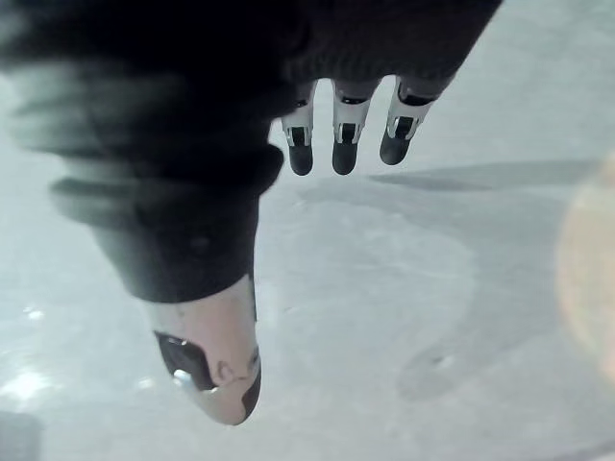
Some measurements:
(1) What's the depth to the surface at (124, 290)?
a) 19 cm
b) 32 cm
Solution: a
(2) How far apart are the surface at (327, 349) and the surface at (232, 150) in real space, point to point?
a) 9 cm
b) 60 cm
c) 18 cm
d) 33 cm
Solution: c
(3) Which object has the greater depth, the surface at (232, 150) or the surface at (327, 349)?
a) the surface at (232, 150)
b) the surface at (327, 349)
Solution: b
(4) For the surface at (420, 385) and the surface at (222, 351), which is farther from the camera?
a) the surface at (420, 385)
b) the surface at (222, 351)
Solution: a
